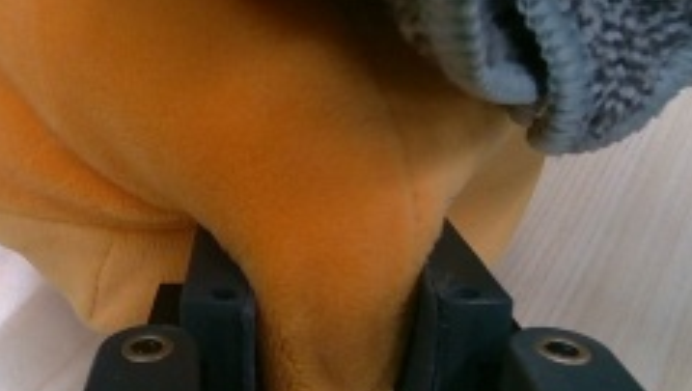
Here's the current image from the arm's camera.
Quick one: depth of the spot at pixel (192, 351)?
Looks like 69 millimetres.

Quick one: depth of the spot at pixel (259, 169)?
Looks like 76 millimetres.

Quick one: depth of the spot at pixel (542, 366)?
Looks like 71 millimetres.

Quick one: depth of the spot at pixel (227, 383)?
Looks like 77 millimetres.

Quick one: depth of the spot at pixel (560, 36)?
Looks like 81 millimetres.

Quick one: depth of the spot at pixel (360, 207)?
Looks like 78 millimetres.

